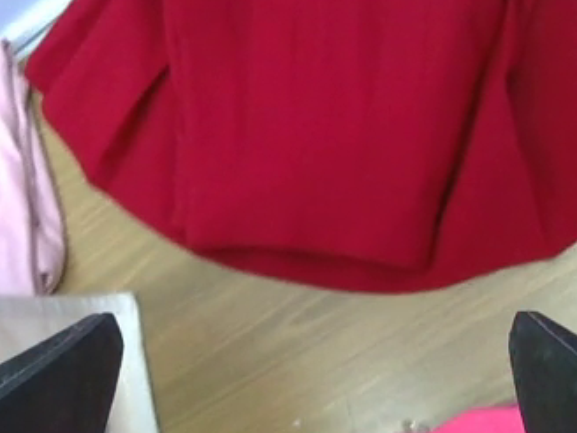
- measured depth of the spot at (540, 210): 349 millimetres
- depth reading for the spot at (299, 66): 406 millimetres
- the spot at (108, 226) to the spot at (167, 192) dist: 62 millimetres
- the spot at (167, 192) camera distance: 461 millimetres
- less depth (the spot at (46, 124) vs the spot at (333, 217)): the spot at (333, 217)
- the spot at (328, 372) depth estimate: 399 millimetres
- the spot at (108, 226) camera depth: 494 millimetres
